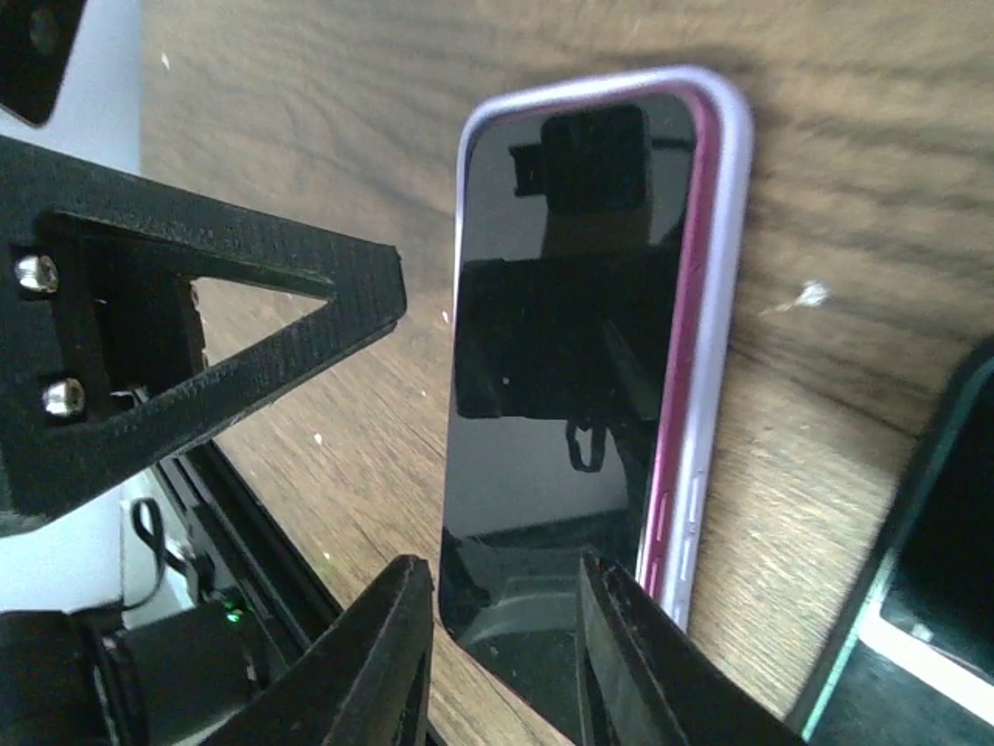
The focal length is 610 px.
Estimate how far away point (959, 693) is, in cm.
9.6
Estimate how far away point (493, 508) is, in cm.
16.4
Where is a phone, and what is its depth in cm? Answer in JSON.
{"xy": [601, 198], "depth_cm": 12.8}
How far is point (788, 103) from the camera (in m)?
0.115
